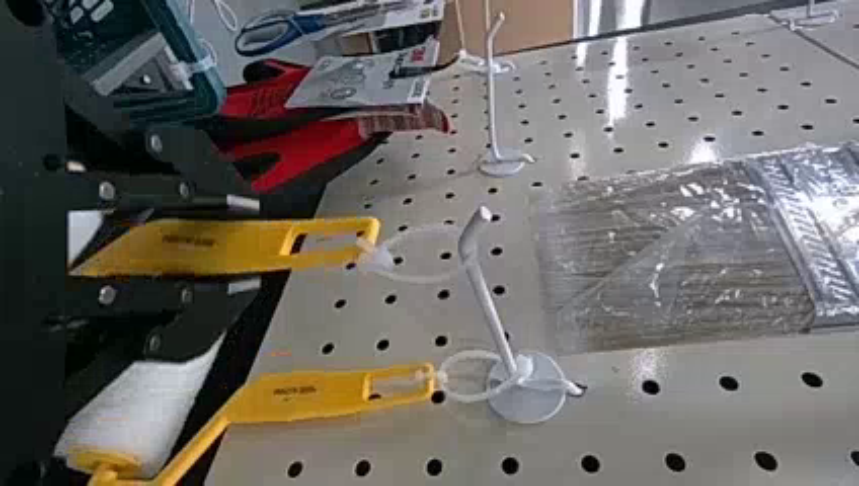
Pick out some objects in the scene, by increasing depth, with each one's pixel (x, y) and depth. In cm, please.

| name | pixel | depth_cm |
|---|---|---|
| white metal hook | [527, 385] | 18.0 |
| white metal hook | [499, 160] | 31.2 |
| blue scissors | [266, 33] | 42.7 |

